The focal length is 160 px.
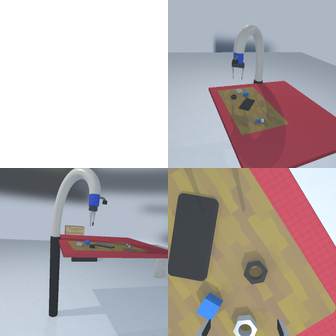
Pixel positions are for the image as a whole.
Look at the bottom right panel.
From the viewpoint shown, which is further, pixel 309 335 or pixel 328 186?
pixel 328 186

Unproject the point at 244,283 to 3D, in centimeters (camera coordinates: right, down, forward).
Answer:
(-1.5, 6.1, 30.2)

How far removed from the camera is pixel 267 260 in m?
0.299

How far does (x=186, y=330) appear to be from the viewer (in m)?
0.308

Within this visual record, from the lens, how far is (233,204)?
0.293 metres

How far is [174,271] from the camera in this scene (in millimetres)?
293

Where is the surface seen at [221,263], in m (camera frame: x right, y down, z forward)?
(-0.058, 0.022, 0.300)

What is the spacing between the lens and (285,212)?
294mm

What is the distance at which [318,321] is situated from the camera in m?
0.306

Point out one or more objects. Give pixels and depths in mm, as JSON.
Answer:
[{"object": "cube", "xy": [209, 306], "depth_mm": 274}, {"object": "phone", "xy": [192, 237], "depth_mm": 289}, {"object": "nut", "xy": [258, 278], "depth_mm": 285}]

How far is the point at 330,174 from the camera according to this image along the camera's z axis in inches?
41.78

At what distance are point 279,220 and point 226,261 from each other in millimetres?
127

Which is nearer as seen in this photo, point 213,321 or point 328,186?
point 213,321

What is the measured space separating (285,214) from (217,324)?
0.249 meters

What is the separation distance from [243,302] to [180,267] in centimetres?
13.5

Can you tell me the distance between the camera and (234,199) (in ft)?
0.961

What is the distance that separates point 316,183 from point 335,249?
0.933 meters
